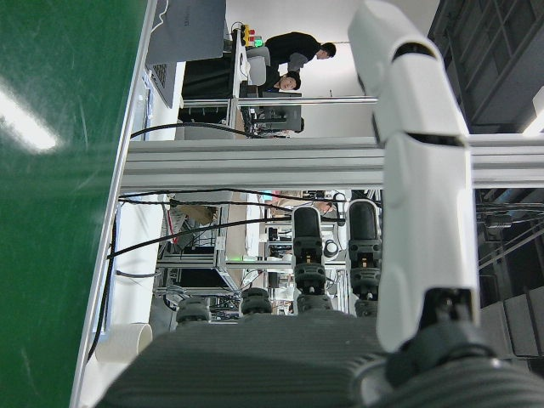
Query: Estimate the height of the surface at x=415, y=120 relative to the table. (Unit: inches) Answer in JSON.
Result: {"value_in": 6.7}
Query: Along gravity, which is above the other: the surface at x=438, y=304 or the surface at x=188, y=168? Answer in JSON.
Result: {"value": "surface at x=438, y=304"}
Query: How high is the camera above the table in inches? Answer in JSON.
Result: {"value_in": 5.5}
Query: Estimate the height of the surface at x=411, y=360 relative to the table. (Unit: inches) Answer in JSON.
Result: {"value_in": 6.6}
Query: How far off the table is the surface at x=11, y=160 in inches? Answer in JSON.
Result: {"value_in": 0.0}
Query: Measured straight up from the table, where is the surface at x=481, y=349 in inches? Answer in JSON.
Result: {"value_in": 7.2}
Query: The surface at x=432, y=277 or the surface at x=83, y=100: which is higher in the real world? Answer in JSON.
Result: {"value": "surface at x=432, y=277"}
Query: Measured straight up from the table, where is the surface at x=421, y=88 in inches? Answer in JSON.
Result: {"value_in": 6.9}
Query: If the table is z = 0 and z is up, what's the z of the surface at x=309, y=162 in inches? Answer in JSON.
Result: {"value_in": 6.8}
